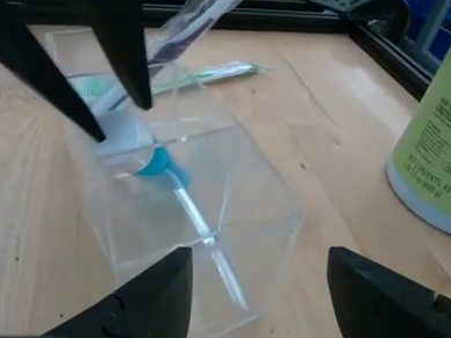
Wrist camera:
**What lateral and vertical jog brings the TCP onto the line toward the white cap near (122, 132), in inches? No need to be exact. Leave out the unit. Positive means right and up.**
(-2, 1)

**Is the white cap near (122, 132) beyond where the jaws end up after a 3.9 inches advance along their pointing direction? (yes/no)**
No

